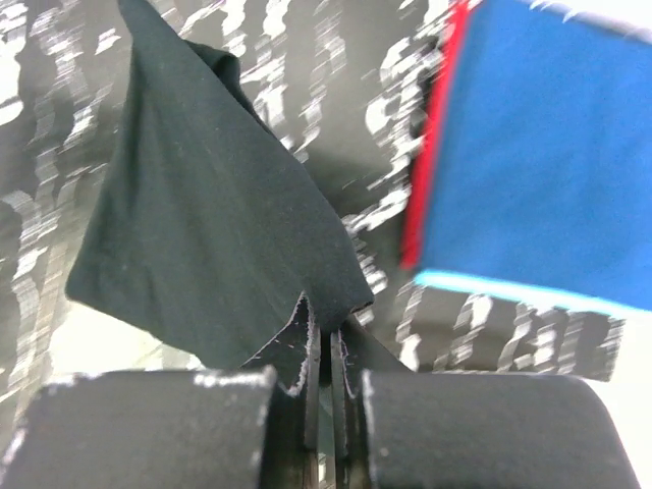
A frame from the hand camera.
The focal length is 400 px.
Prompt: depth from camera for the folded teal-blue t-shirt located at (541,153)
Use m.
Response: 0.310m

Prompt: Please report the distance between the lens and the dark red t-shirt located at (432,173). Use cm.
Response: 31.8cm

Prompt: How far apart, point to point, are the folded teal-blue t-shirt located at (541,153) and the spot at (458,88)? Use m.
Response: 0.082m

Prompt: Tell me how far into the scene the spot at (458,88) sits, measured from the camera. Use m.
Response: 0.311m

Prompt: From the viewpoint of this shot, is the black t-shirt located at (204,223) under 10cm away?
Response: nope

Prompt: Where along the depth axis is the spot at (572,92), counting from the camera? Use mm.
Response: 310mm

